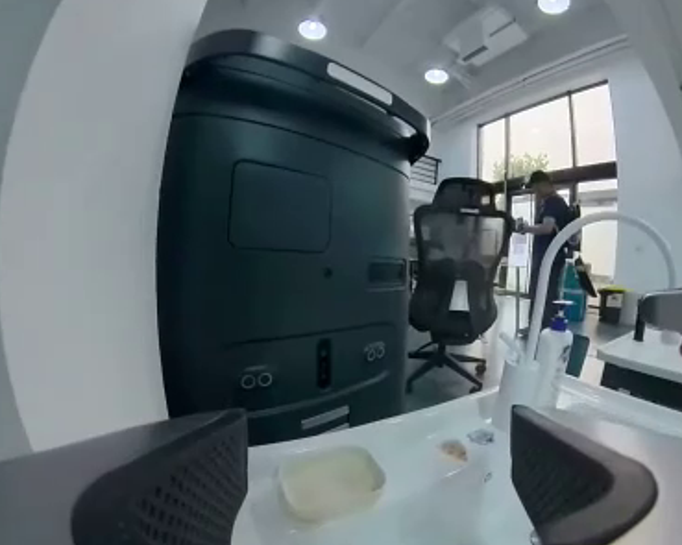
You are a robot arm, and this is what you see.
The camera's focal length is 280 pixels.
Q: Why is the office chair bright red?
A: The office chair isn't red; it is black.
Q: What's the straight distance from the point located at (329, 483) over to the spot at pixel (442, 146), in centimeters?
A: Roughly 749 centimetres.
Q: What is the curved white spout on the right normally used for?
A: Dispensing water
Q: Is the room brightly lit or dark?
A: Brightly lit
